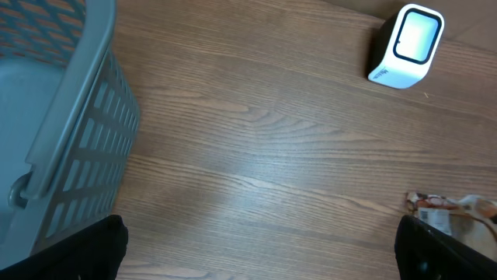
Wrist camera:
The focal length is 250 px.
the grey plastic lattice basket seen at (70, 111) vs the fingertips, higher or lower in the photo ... Higher
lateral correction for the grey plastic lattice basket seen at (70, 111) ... Left
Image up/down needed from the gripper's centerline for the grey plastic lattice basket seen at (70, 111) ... Up
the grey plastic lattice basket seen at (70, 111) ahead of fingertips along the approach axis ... 8.1 centimeters
